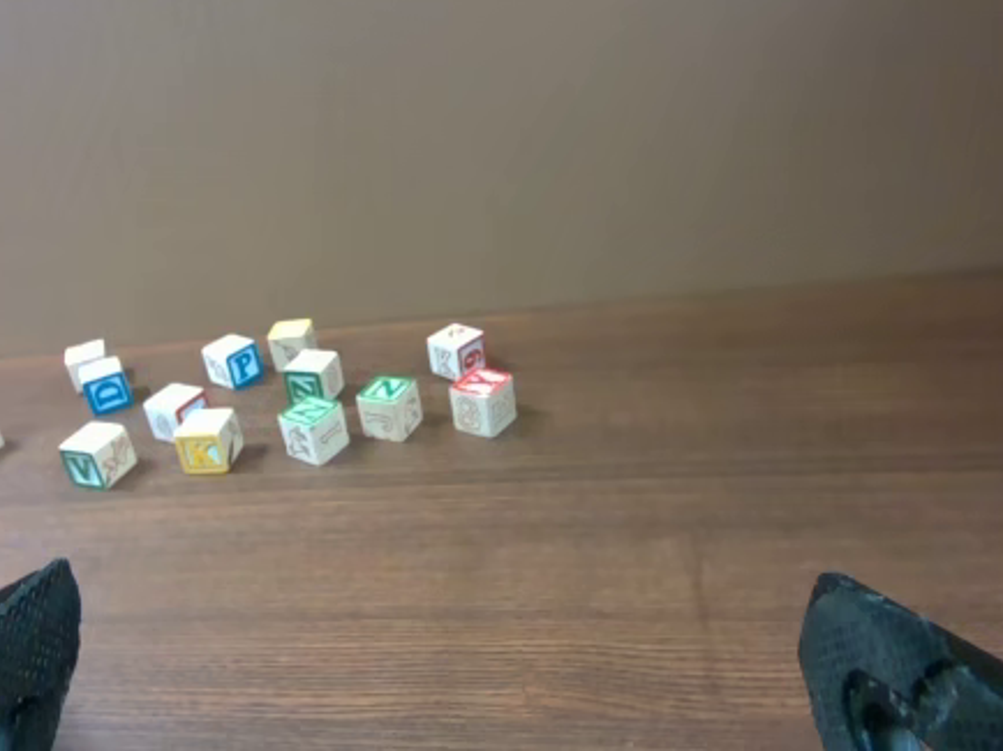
- what move in the camera's directions, left/right, up/down and forward/back, gets the white cube at pixel (313, 424) to where the pale cube at pixel (95, 451) is? In cm, please.
= left 13.7, down 1.8, forward 0.7
- Is the pale cube at pixel (95, 451) narrow enough for the jaws at an opening of 2 cm?
= no
- Is the white cube at pixel (313, 424) under 8 cm across?
= yes
